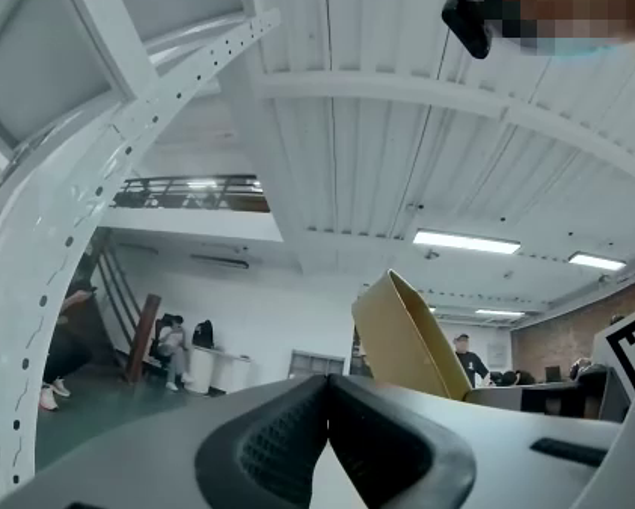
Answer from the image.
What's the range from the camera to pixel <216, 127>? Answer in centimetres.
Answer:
I'd estimate 438.6 cm.
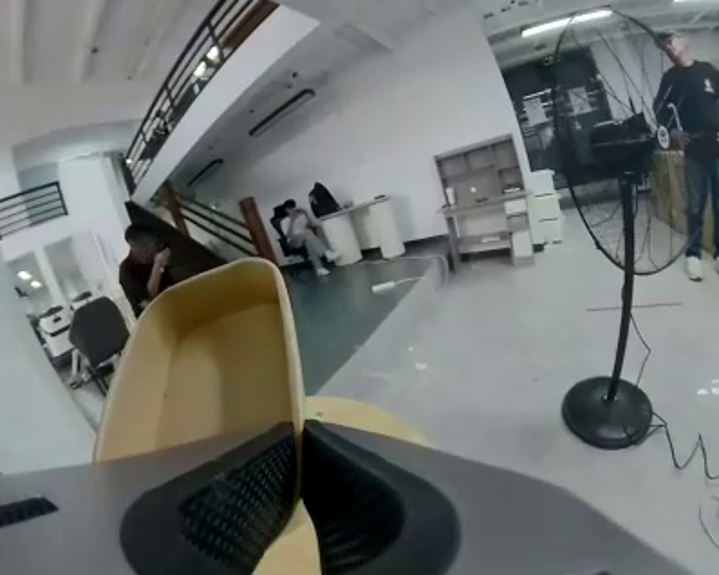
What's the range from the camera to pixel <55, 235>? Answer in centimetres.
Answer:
I'd estimate 348.8 cm.
